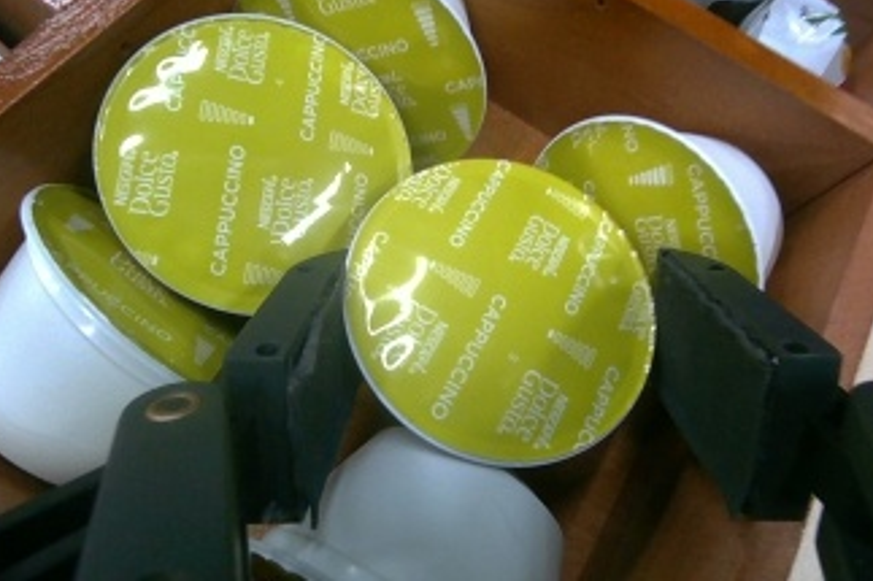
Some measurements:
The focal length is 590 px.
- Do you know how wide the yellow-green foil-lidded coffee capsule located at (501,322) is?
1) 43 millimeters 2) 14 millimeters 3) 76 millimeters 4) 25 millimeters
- 1
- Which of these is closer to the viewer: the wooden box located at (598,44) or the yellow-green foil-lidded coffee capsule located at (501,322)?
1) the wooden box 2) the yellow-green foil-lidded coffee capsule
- 2
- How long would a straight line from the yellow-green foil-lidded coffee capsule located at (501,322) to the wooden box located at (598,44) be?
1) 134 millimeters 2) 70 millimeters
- 2
